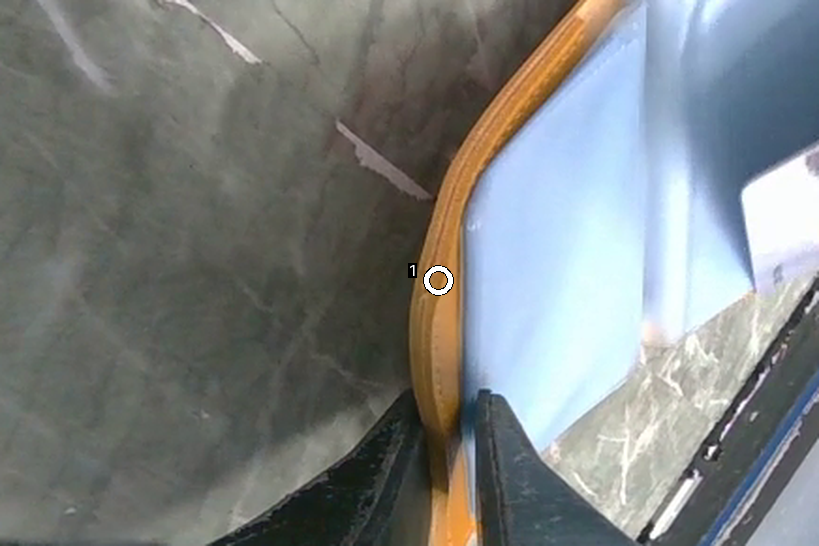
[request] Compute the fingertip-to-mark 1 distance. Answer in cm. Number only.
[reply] 3.0
